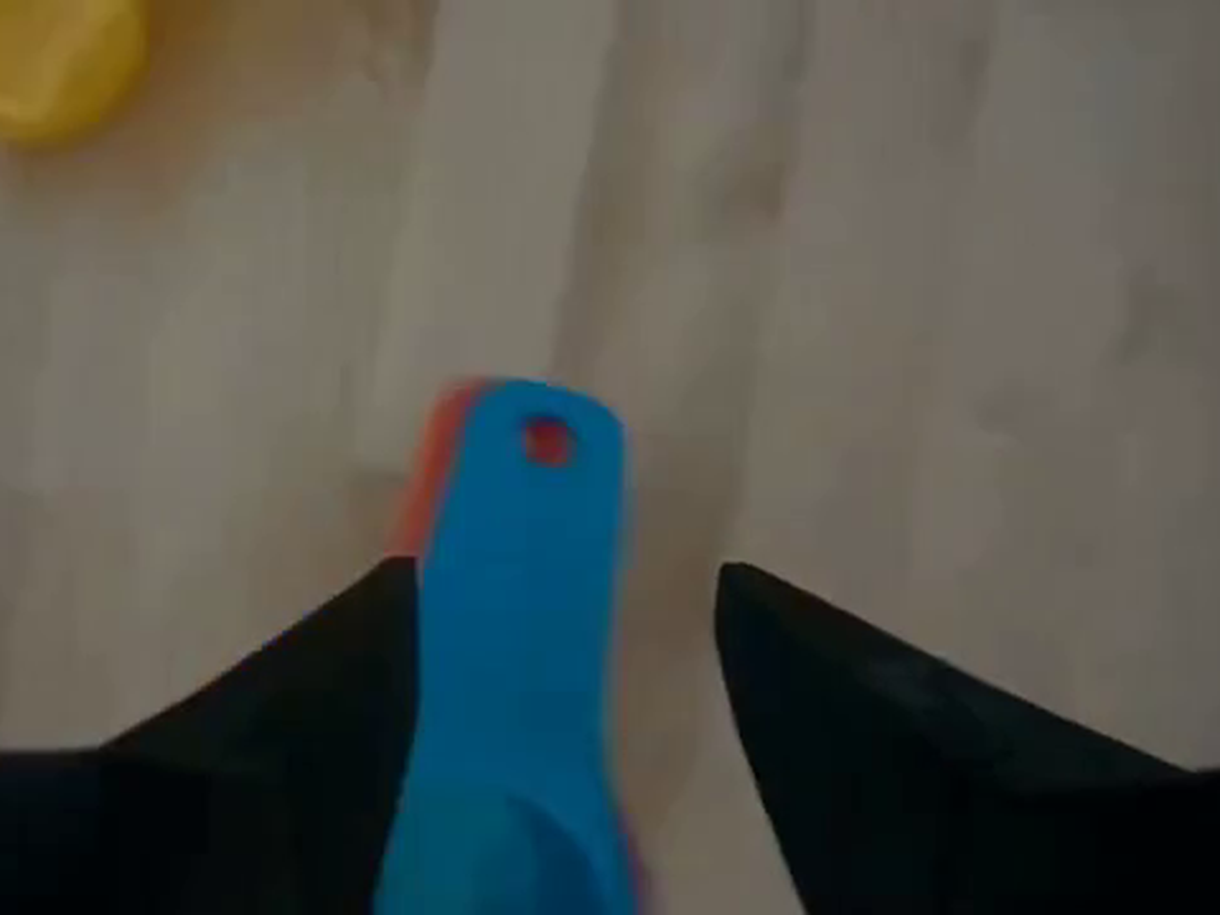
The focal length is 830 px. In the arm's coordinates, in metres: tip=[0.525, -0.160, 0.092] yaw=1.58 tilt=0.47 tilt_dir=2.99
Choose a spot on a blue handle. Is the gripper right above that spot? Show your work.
Blue handle: pixel (519, 585)
Where the gripper would land: (561, 600)
Error right in the image ≈ -0.007 m
Error up in the image ≈ 0.002 m
Image right, in the arm's axes = (cos(yaw), sin(yaw)) = (cos(1.58), sin(1.58)) = (-0.009, 1.000)
Image up, in the arm's axes = (-sin(yaw), cos(yaw)) = (-1.000, -0.009)
Move = error right × image right + error up × image up = -0.007 × (-0.009, 1.000) + 0.002 × (-1.000, -0.009) = (-0.002, -0.007) m
Target = tip + move = (0.525, -0.160) + (-0.002, -0.007) = (0.523, -0.167) m
Length of the move = √((-0.002)² + (-0.007)²) = 0.007 m
Lined up (within 0.02 m)? 0.007 < 0.02, so yes
